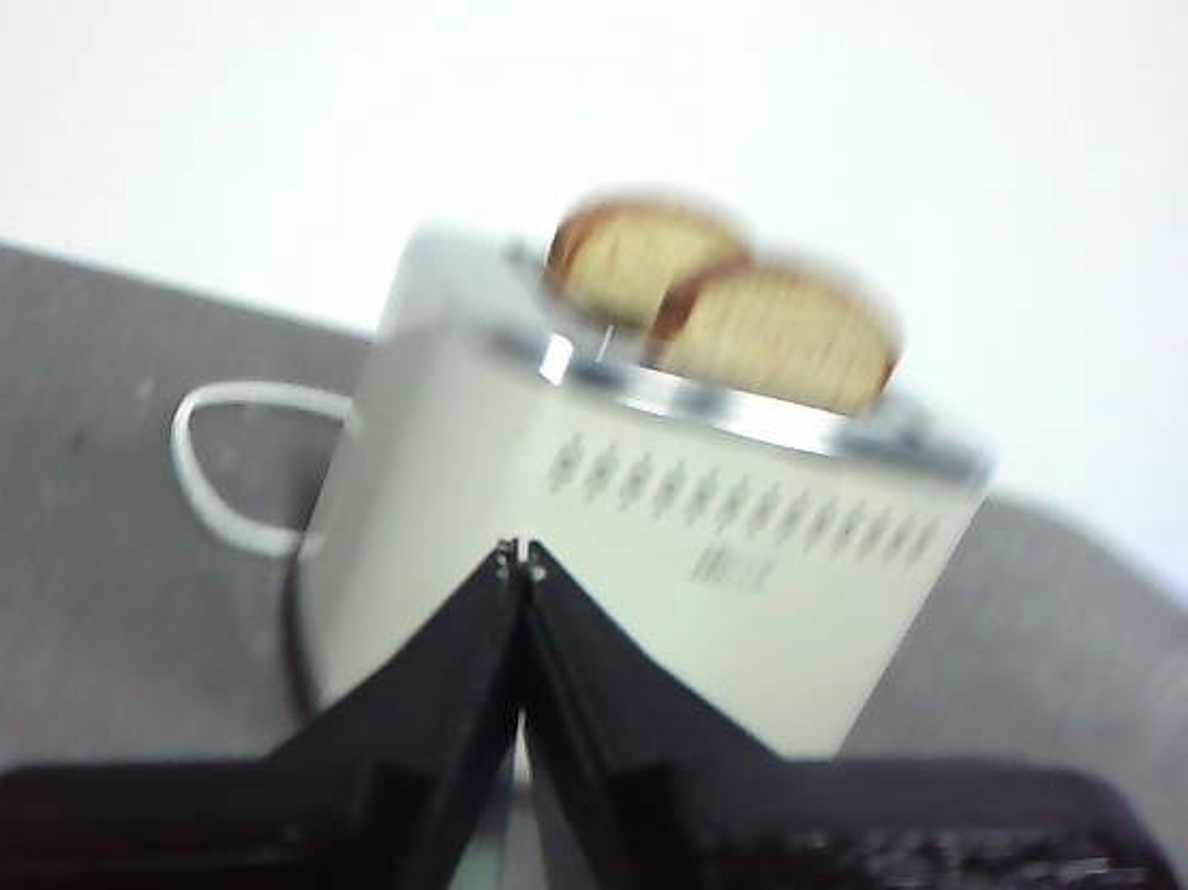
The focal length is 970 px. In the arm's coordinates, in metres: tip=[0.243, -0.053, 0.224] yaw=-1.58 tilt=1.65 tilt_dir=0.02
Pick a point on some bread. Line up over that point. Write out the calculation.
Bread: pixel (778, 336)
Where the gripper would land: below the image
Error right in the image ≈ 0.100 m
Error up in the image ≈ 0.238 m
Image right, in the arm's axes = (cos(yaw), sin(yaw)) = (cos(-1.58), sin(-1.58)) = (-0.009, -1.000)
Image up, in the arm's axes = (-sin(yaw), cos(yaw)) = (1.000, -0.009)
Move = error right · image right + error up · image up = 0.100 · (-0.009, -1.000) + 0.238 · (1.000, -0.009) = (0.237, -0.102) m
New position = tip + move = (0.243, -0.053) + (0.237, -0.102) = (0.480, -0.155) m
Distance to move = √(0.237² + (-0.102)²) = 0.258 m
Lined up to begin with (within 0.02 m)? 0.258 ≥ 0.02, so no
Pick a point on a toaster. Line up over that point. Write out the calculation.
Toaster: pixel (675, 548)
Where the gripper would land: below the image
Error right in the image ≈ 0.086 m
Error up in the image ≈ 0.202 m
Image right, in the arm's axes = (cos(yaw), sin(yaw)) = (cos(-1.58), sin(-1.58)) = (-0.009, -1.000)
Image up, in the arm's axes = (-sin(yaw), cos(yaw)) = (1.000, -0.009)
Move = error right · image right + error up · image up = 0.086 · (-0.009, -1.000) + 0.202 · (1.000, -0.009) = (0.201, -0.088) m
New position = tip + move = (0.243, -0.053) + (0.201, -0.088) = (0.444, -0.141) m
Distance to move = √(0.201² + (-0.088)²) = 0.219 m
Lined up to begin with (within 0.02 m)? 0.219 ≥ 0.02, so no
